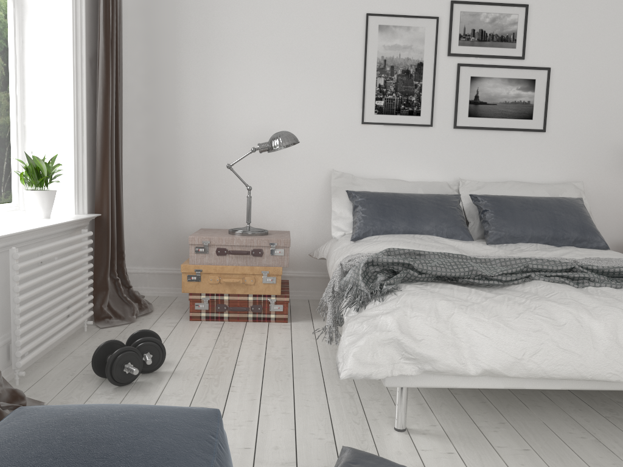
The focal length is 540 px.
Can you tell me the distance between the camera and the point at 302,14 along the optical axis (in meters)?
4.00

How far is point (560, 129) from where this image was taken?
13.7ft

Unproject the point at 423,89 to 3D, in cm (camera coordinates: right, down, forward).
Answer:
(85, -109, 409)

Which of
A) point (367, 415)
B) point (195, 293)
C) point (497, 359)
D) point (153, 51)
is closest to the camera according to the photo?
point (497, 359)

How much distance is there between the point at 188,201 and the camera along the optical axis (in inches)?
162

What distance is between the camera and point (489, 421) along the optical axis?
7.14 feet

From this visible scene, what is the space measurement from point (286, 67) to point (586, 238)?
2.42m

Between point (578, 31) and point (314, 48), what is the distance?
202 cm

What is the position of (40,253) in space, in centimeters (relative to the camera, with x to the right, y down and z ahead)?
(-137, 10, 272)

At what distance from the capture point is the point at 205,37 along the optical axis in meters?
3.98

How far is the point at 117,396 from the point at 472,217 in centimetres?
266

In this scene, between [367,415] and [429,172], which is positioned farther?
[429,172]

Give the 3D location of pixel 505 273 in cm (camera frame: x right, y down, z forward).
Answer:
(85, 17, 236)

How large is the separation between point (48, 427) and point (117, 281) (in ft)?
8.18

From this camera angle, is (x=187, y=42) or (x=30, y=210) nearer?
(x=30, y=210)

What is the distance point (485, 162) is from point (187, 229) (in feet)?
7.72

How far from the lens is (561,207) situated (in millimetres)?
3690

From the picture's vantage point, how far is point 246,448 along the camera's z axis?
190 centimetres

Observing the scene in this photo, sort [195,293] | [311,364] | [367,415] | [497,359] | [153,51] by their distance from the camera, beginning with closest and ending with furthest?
1. [497,359]
2. [367,415]
3. [311,364]
4. [195,293]
5. [153,51]

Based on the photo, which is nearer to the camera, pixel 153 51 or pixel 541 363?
pixel 541 363

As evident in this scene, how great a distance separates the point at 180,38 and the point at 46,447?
349 cm

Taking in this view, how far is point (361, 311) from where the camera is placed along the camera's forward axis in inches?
89.2

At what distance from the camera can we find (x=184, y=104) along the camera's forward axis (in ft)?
13.2
